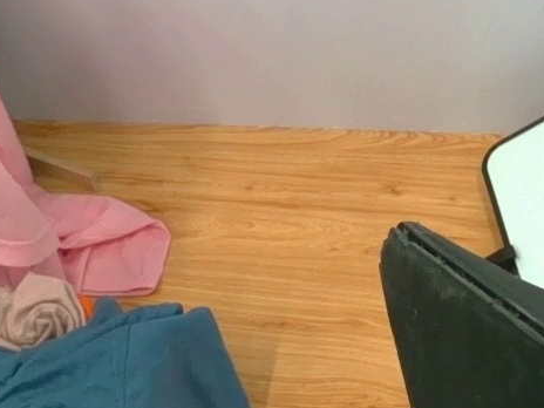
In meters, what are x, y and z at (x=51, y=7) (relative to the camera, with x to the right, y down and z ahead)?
(-0.248, -0.221, 0.813)

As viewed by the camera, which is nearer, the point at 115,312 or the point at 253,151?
the point at 115,312

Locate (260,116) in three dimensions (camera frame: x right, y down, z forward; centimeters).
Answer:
(-1.5, -10.2, 87.9)

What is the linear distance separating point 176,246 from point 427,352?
667 mm

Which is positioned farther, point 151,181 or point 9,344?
point 151,181

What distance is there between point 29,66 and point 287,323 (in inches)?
17.83

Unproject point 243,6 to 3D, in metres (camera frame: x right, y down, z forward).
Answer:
(-0.031, -0.203, 0.769)

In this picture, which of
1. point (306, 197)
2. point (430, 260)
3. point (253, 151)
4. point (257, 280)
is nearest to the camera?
point (430, 260)

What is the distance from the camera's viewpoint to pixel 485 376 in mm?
107

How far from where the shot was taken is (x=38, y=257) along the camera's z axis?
0.675m

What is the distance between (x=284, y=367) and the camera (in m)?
0.677

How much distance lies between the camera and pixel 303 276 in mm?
740

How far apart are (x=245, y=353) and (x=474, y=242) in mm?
238

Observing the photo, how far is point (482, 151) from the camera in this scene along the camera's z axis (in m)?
0.816

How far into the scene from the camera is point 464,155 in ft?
2.679

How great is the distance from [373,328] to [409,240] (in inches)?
22.24

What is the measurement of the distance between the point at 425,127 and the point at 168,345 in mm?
418

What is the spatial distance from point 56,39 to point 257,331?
0.413 m

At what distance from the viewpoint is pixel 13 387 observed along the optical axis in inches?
21.81

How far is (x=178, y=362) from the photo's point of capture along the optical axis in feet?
1.807

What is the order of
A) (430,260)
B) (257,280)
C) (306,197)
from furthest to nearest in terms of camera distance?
1. (306,197)
2. (257,280)
3. (430,260)

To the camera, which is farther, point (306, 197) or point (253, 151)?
point (253, 151)

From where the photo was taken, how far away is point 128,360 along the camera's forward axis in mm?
540
